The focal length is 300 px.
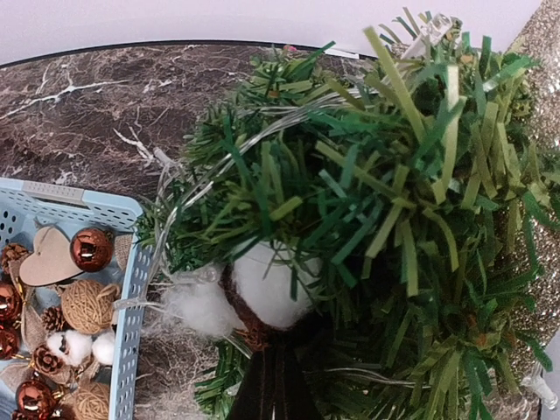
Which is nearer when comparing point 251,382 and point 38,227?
point 251,382

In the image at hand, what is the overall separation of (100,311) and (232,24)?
1.456 feet

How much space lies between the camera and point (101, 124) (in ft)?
1.147

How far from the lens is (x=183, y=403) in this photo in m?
0.256

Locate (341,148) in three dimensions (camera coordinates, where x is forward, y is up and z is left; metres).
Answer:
(0.067, 0.014, -0.016)

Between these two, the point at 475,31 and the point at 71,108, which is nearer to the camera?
the point at 71,108

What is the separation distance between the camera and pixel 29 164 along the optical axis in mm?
317

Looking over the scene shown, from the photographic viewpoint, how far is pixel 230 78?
0.396 meters

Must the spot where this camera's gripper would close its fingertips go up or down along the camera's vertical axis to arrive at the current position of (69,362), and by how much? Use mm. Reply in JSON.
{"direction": "down", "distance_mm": 96}

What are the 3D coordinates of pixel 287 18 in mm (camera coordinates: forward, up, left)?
(411, 305, -24)

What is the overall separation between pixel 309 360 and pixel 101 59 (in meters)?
0.507

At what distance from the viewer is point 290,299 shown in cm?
8.2

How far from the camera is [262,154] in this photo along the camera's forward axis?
7.3 centimetres

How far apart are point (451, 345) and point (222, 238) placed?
0.064 meters

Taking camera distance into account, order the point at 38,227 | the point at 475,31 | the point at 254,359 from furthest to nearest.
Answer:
the point at 475,31 → the point at 38,227 → the point at 254,359

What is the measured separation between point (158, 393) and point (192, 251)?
26.0 centimetres

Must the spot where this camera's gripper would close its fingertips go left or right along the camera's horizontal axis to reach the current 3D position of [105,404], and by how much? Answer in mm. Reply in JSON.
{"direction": "left", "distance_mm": 151}

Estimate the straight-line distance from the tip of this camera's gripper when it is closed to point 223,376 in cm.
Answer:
5.9

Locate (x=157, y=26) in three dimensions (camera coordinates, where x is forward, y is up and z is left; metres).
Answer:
(0.407, 0.304, 0.189)

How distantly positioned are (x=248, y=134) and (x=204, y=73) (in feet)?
1.214

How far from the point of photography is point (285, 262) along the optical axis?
79mm

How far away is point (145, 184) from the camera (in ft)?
1.083

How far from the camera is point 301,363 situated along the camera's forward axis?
9.2 cm

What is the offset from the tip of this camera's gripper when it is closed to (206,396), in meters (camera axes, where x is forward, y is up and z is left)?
(0.040, -0.045, 0.035)

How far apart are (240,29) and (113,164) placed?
0.297m

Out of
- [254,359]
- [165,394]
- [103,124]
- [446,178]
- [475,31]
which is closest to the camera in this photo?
[446,178]

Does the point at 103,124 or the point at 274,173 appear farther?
the point at 103,124
